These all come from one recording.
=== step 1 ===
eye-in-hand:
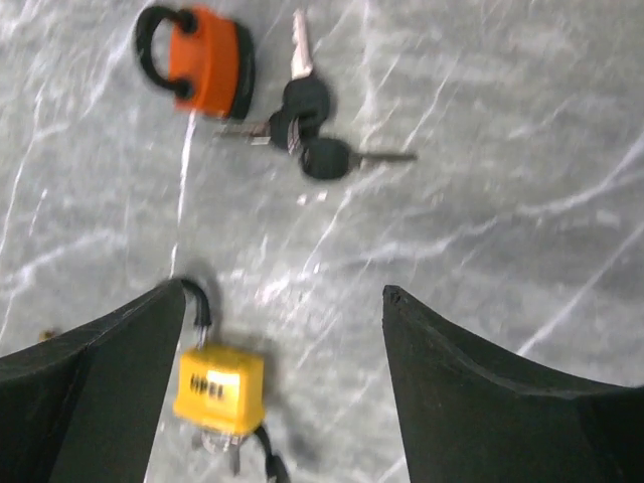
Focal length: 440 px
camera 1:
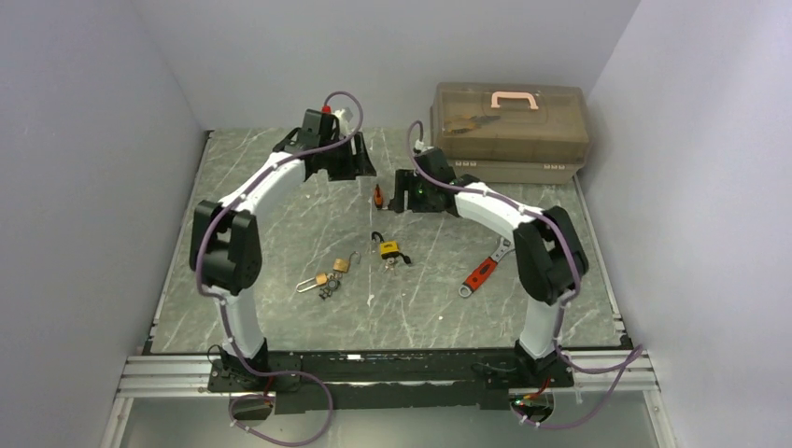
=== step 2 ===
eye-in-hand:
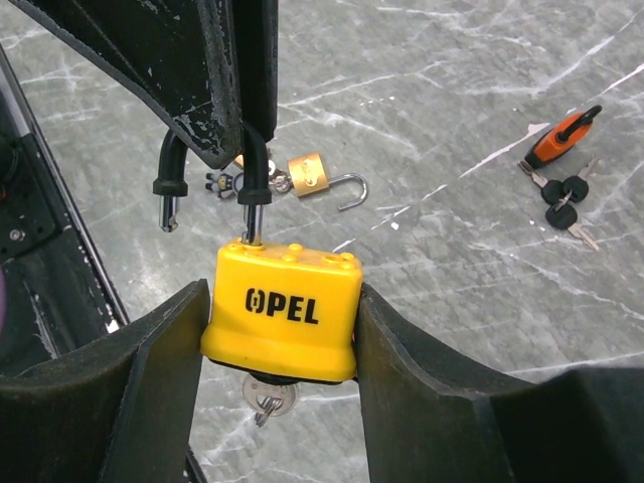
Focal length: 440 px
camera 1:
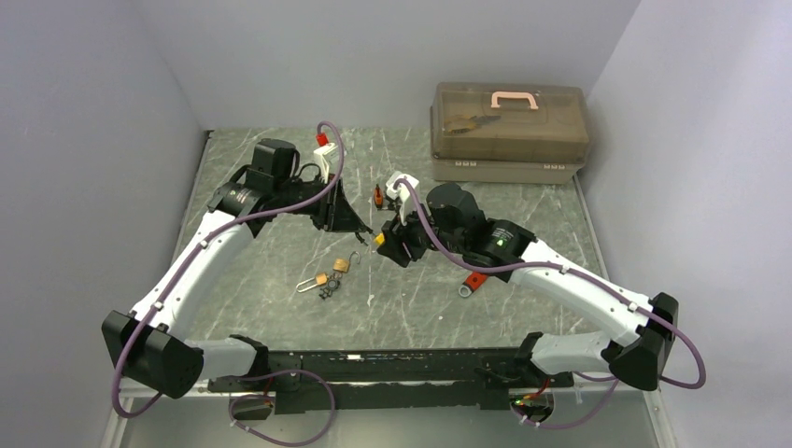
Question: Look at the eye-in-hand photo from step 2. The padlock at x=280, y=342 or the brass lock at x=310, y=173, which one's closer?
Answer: The padlock.

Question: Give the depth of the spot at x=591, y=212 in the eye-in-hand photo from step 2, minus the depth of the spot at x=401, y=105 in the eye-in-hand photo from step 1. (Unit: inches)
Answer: 8.0 inches.

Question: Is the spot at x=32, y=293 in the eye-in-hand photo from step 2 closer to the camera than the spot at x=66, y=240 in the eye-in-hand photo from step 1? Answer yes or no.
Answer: No.

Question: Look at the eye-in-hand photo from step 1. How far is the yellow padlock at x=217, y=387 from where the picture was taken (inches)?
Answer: 8.8 inches.

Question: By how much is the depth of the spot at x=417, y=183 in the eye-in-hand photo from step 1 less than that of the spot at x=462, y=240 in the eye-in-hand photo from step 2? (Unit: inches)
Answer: 7.8 inches.

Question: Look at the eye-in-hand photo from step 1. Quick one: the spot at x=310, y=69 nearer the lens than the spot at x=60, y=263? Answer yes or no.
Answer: Yes.

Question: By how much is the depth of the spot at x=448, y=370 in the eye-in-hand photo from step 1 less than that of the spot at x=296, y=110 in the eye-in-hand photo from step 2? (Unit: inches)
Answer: 13.6 inches.

